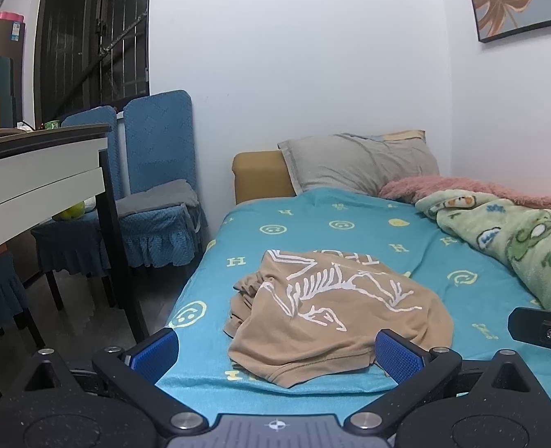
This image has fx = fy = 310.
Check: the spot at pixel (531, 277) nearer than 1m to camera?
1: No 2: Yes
2
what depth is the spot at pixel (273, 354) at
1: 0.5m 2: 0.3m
2
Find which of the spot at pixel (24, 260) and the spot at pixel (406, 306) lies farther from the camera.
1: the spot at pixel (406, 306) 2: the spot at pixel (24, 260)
2
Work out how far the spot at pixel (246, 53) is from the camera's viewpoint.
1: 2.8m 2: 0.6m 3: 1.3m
3
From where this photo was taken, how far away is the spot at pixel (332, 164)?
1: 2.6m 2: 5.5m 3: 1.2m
3
